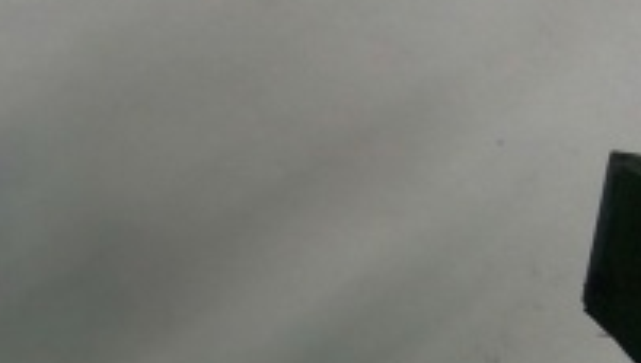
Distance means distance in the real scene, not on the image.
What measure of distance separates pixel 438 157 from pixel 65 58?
0.066 meters

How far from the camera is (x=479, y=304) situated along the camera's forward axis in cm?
14.2

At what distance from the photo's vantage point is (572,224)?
0.467ft

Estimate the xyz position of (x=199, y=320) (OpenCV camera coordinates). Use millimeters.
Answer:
(-22, 25, 123)

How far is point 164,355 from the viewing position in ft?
0.406

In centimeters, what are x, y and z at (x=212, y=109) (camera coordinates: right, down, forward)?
(-1.7, -1.1, 10.9)

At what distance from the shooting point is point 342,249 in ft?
0.418

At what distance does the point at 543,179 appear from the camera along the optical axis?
13.6 centimetres

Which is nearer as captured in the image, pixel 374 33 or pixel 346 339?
pixel 374 33

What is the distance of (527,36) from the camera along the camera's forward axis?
0.123 metres

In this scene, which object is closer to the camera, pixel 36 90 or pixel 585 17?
pixel 36 90

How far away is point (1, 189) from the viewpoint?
0.336 ft

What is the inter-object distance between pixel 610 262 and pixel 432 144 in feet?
0.129

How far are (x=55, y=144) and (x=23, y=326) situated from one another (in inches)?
1.31

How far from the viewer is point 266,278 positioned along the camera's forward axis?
124 millimetres

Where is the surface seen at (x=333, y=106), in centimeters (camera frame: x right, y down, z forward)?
(0.2, -1.2, 11.6)

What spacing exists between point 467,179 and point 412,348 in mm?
36

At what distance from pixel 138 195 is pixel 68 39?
0.028 m

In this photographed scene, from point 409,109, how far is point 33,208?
0.211 ft

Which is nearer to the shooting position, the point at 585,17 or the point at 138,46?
the point at 138,46

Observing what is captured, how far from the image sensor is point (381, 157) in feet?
0.402
